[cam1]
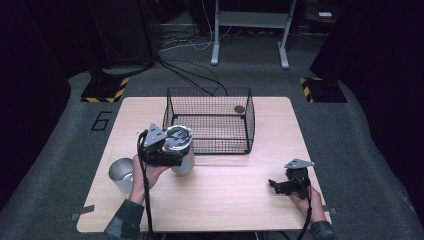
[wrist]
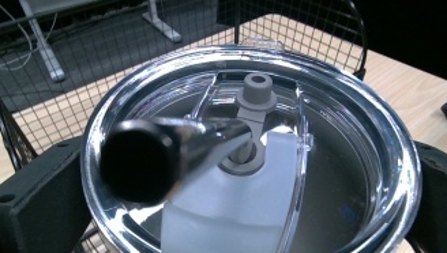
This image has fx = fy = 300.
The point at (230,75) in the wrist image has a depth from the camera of 124 millimetres.
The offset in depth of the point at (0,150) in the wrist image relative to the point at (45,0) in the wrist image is -1313 millimetres.
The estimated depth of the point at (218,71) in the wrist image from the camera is 123 millimetres.
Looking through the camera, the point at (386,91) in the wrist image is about 456 millimetres away.
